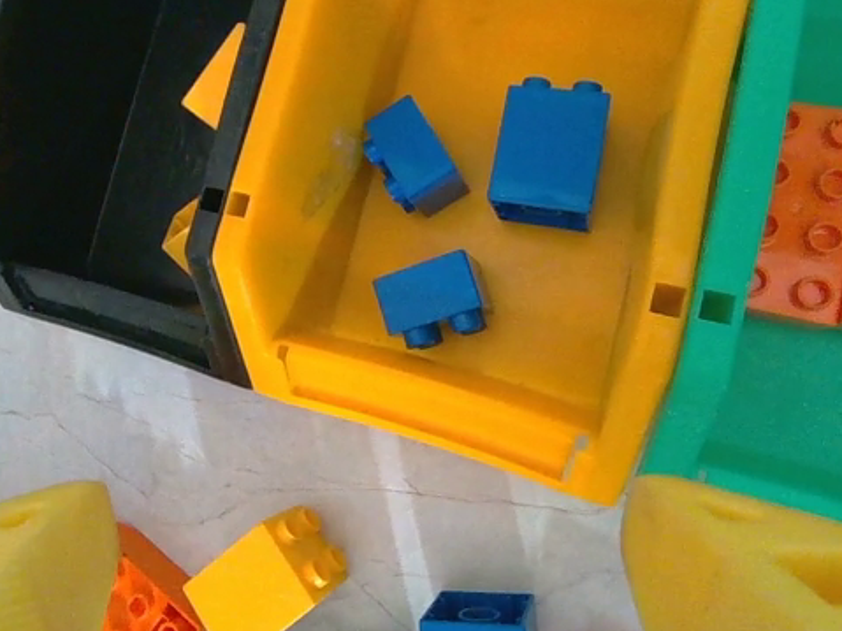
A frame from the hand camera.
> Sweeping the small blue brick near (436, 292) farther from the orange lego near (798, 280): fingers go on which side of the small blue brick near (436, 292), right or left, in the camera view?
right
> If this picture were projected onto a screen, which side would the orange lego near (798, 280) be on for the audience in front: right or left?
right
